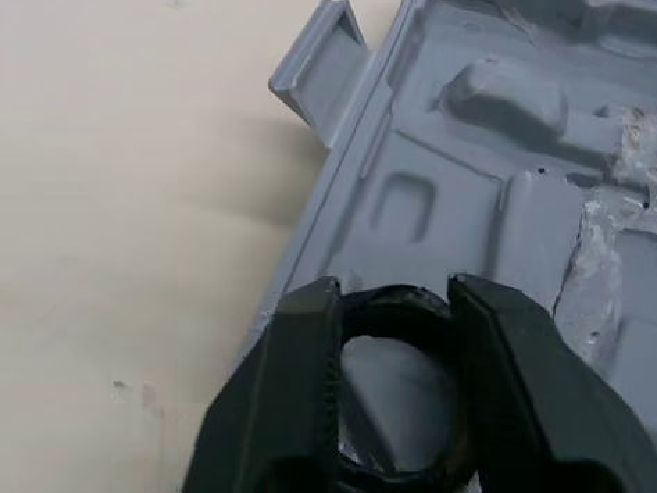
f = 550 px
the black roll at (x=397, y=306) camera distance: 4 inches.
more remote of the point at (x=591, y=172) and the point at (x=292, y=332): The point at (x=591, y=172).
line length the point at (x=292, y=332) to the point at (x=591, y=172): 4 inches.
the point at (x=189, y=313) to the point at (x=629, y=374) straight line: 4 inches.
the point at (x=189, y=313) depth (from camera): 5 inches.
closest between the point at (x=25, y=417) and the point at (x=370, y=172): The point at (x=25, y=417).
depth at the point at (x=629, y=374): 4 inches.
